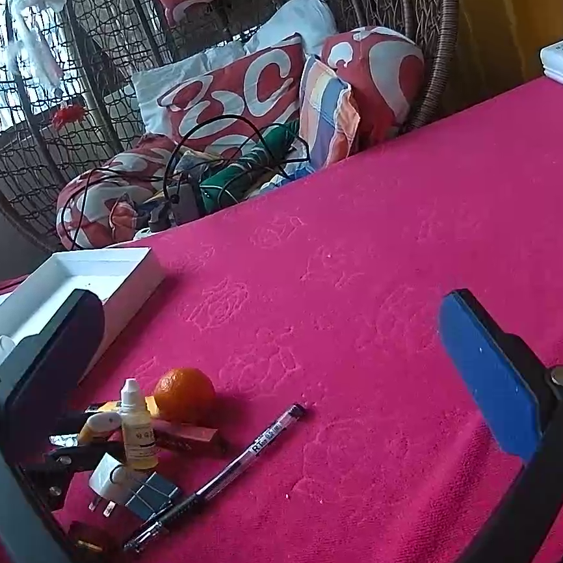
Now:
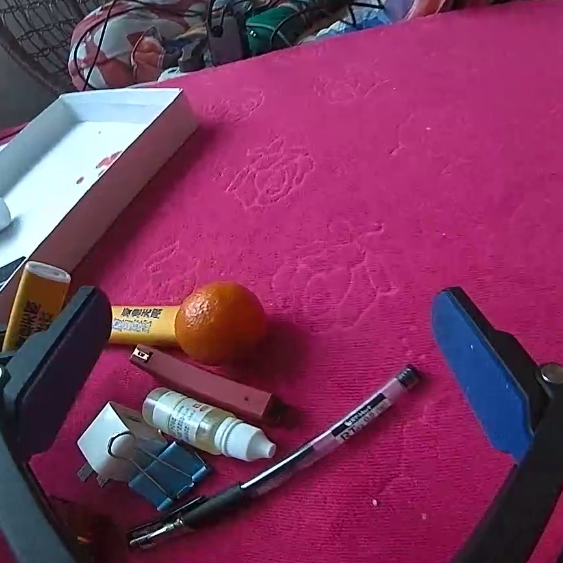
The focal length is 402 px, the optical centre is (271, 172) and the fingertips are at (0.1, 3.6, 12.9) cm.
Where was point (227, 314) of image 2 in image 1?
[188, 383]
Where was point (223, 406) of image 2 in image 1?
[184, 440]
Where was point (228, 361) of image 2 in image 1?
[191, 420]
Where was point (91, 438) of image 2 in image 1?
[98, 473]
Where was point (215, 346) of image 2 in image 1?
[178, 407]
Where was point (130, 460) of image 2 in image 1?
[125, 486]
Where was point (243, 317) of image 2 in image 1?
[200, 387]
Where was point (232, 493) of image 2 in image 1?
[191, 499]
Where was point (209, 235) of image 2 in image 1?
[175, 352]
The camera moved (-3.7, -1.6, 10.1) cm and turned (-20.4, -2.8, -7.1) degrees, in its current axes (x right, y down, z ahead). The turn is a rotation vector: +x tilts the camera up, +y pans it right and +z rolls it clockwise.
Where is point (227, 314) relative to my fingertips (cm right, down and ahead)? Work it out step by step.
Same point in image 1: (188, 383)
Lens distortion: too large to triangulate
Estimated depth: about 15.6 cm
Right of the camera: about -1.8 cm
Down from the camera: about 5.8 cm
Offset = (right, down, depth) - fingertips = (-1.8, 5.8, 15.6) - (0.1, 3.6, 12.9) = (-1.9, 2.2, 2.7) cm
Between the fingers? no
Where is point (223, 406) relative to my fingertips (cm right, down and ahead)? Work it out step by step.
Same point in image 1: (184, 440)
Lens distortion: too large to triangulate
Estimated depth: about 14.3 cm
Right of the camera: about -1.9 cm
Down from the camera: about 9.5 cm
Offset = (right, down, depth) - fingertips = (-1.9, 9.5, 14.3) - (0.1, 3.6, 12.9) = (-2.0, 5.9, 1.4) cm
Between the fingers? no
